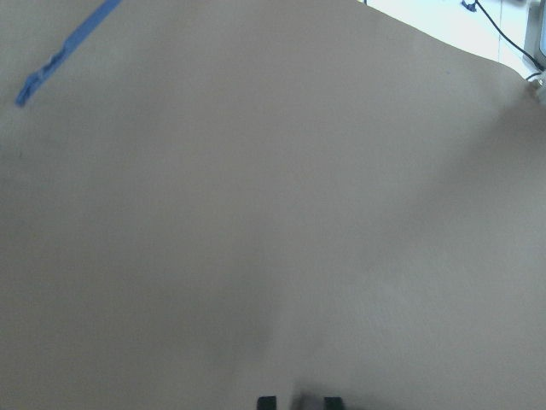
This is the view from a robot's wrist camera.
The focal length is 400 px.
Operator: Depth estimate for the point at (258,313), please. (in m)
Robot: I'd estimate 0.226 metres.
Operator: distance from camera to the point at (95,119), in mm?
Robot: The depth is 259 millimetres.
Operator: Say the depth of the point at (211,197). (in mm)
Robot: 253 millimetres.
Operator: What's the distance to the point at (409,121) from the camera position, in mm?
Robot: Estimated at 328 millimetres.
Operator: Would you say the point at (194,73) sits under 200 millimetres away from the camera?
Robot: No
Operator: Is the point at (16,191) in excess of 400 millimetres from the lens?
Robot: No
